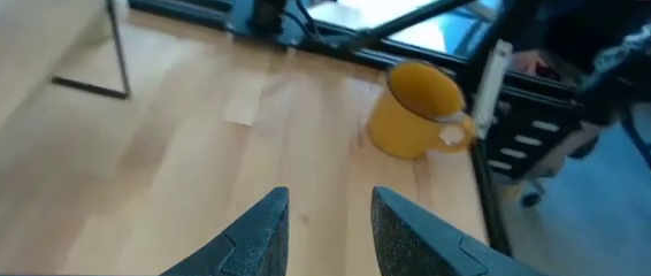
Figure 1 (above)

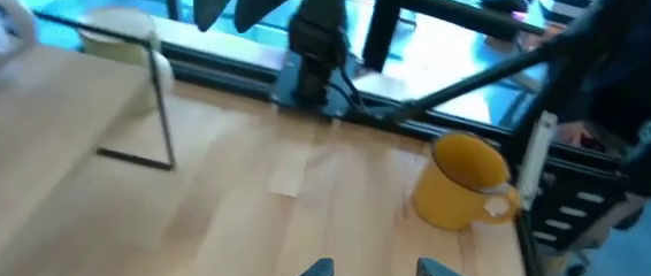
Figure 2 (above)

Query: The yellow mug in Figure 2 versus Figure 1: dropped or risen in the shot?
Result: dropped
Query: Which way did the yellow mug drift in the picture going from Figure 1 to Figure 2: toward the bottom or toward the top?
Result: toward the bottom
